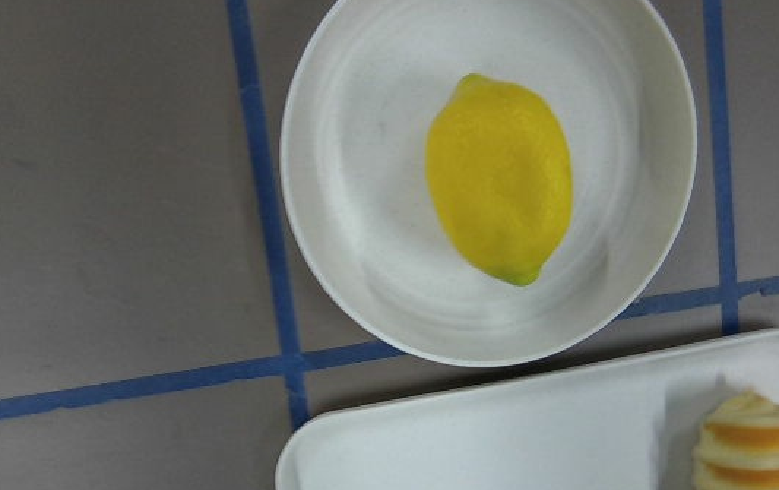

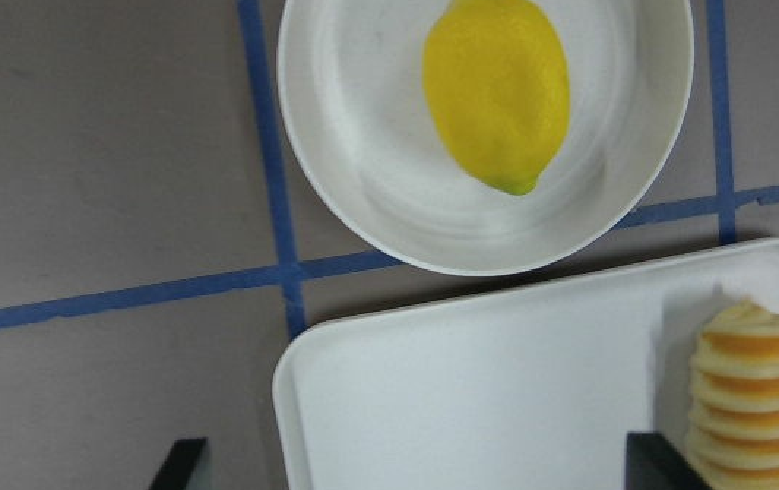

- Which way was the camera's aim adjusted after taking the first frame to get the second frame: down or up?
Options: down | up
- down
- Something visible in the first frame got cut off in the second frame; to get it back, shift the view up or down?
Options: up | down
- up
